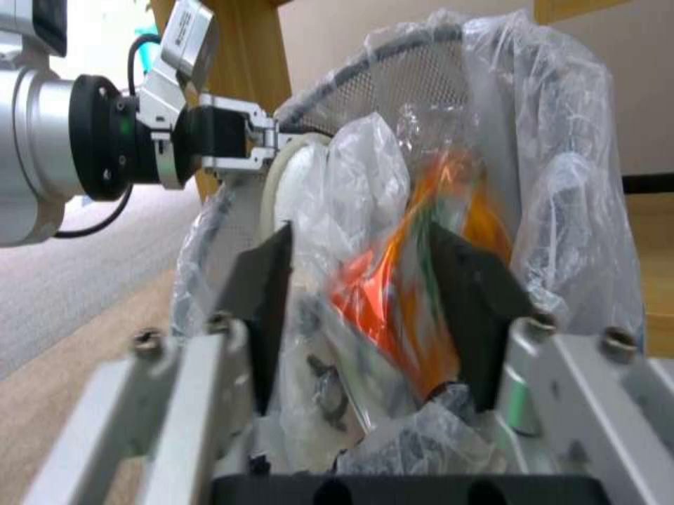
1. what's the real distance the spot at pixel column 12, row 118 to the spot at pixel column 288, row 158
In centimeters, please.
16.3 centimetres
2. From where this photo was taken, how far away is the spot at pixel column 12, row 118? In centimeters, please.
20.0 centimetres
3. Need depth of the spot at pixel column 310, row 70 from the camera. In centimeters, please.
131.1 centimetres
